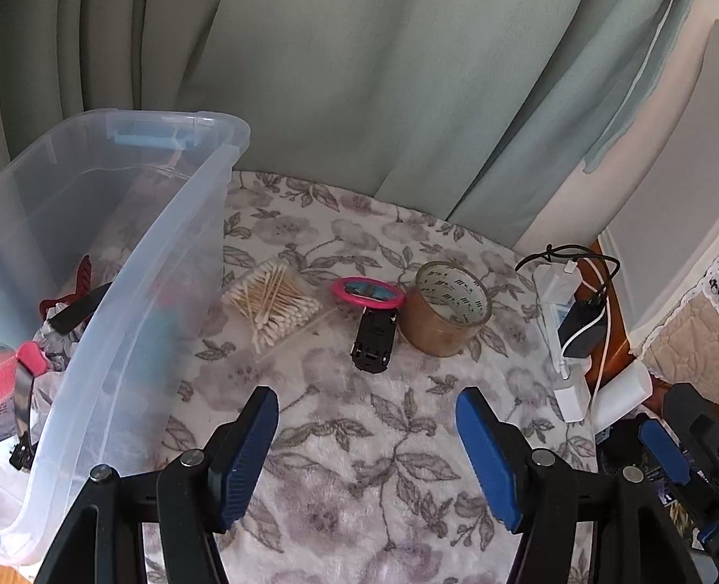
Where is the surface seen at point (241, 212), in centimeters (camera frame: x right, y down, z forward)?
(-14.4, -9.8, 38.0)

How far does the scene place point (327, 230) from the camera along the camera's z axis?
39.6 cm

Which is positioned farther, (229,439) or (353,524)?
(353,524)

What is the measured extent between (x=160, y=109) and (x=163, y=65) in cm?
6.4

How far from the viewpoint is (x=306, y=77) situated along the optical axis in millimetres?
308

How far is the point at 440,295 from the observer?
14.41 inches

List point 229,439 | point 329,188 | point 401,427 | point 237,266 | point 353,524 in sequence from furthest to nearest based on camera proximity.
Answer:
point 329,188 > point 237,266 > point 401,427 > point 353,524 > point 229,439

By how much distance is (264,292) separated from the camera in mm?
288

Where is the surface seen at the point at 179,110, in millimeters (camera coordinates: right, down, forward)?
(-239, -244, 345)

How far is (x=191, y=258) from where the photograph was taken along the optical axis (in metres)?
0.20

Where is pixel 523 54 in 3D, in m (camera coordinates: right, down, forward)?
(0.158, -0.234, 0.233)

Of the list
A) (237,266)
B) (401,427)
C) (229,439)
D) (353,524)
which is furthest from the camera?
(237,266)

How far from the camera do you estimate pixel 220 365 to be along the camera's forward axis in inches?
10.15

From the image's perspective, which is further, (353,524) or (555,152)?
(555,152)

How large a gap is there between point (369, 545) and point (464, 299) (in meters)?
0.26

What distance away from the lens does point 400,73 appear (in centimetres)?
31.1

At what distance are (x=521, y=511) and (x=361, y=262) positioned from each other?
0.33m

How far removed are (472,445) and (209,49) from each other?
0.43m

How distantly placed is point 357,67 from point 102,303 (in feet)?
1.09

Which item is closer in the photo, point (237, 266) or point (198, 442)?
point (198, 442)

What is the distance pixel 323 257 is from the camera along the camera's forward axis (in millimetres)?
366

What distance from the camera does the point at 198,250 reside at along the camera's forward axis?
8.39 inches

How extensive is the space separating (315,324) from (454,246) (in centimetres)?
23.7
